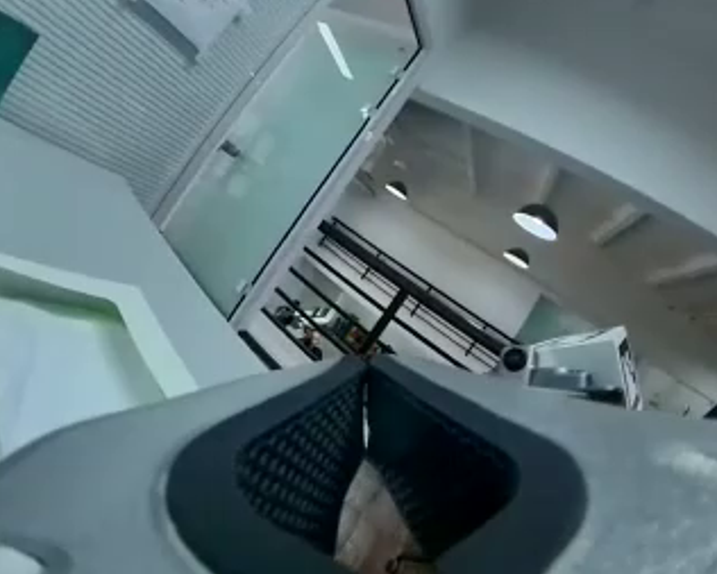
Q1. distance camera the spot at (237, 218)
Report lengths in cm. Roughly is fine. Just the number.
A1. 219

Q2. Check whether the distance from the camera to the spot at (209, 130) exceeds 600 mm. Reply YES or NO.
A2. YES.

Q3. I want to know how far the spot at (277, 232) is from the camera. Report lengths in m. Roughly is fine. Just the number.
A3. 2.13

